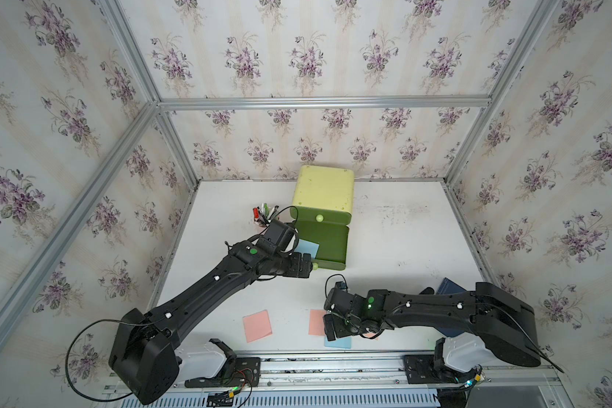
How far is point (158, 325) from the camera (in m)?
0.414
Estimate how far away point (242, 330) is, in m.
0.825
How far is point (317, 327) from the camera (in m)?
0.828
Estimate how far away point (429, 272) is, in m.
0.954
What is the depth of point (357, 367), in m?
0.763
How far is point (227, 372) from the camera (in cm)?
65.0
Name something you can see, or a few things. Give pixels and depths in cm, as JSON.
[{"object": "yellow green drawer cabinet", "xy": [322, 195], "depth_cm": 89.0}]
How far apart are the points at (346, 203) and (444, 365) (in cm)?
48.8
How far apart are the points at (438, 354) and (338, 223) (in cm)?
44.2
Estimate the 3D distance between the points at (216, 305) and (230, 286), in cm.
4.0
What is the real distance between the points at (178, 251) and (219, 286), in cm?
61.3
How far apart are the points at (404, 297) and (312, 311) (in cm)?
39.1
